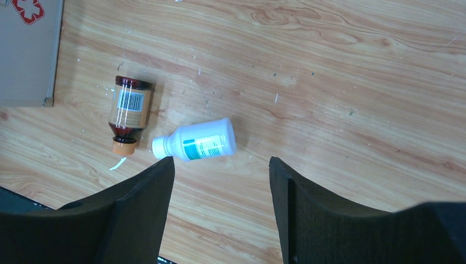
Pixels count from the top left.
> At which pixel can you see the red cross, and how far away, in inches?
(x=23, y=15), 11.3 inches
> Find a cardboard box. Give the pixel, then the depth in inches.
can't see any cardboard box
> Give the pixel coordinates of the brown bottle.
(x=129, y=113)
> How wide is the white bottle near (x=198, y=143), so I know how far to open the claw?
about 1.7 inches
